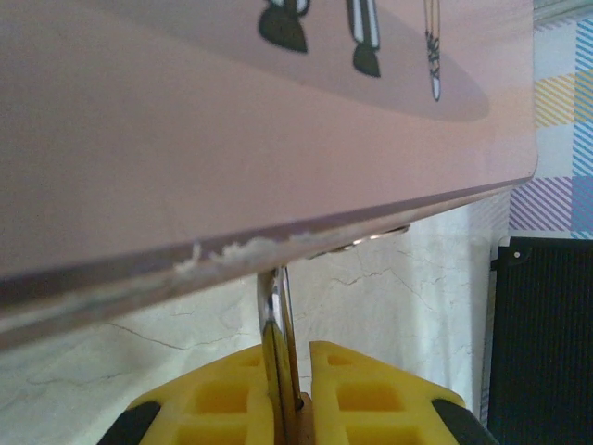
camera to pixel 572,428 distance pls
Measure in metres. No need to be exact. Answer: 0.38 m, roughly.
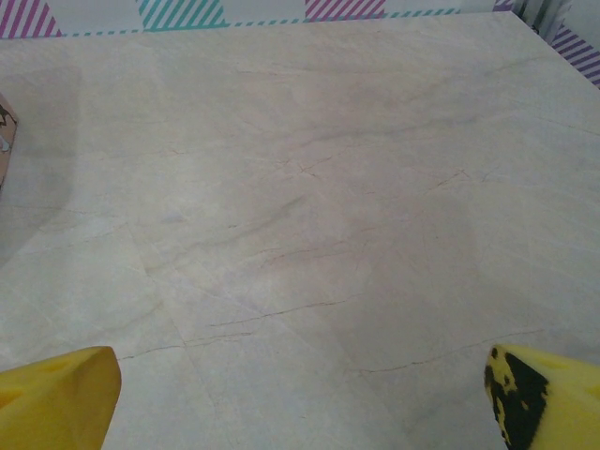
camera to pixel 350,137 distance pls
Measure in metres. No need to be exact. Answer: 0.25 m, roughly.
